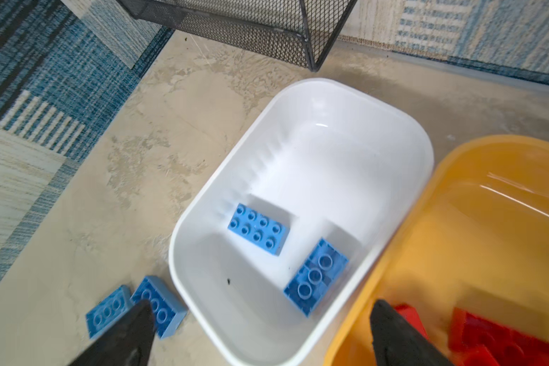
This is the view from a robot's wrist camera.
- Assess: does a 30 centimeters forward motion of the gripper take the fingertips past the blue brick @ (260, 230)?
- yes
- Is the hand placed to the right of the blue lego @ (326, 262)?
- no
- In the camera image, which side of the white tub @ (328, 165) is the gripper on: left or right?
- left
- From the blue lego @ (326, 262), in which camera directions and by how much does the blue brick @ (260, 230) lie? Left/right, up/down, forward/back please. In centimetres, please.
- 6.4 centimeters left / 2.3 centimeters up / 3.1 centimeters forward
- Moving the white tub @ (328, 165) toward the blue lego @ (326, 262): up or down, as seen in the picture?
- down
